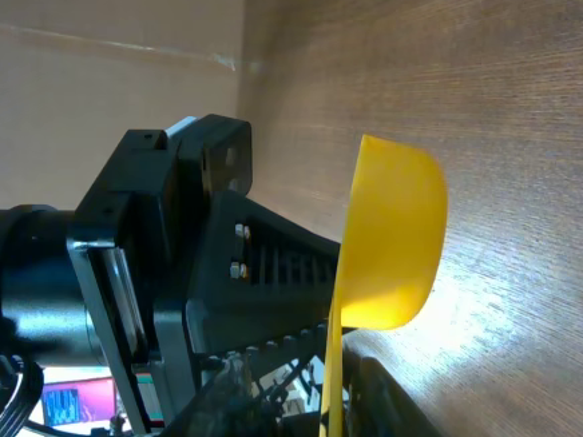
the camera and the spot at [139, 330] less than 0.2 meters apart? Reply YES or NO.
YES.
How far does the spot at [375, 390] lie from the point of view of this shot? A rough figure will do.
0.07 meters.
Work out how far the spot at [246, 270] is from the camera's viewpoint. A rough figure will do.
0.14 meters.
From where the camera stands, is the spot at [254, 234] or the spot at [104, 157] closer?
The spot at [254, 234].
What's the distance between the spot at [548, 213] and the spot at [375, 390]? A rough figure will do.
0.19 meters.
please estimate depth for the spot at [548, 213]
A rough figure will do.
0.22 meters.
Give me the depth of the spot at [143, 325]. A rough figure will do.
0.13 meters.
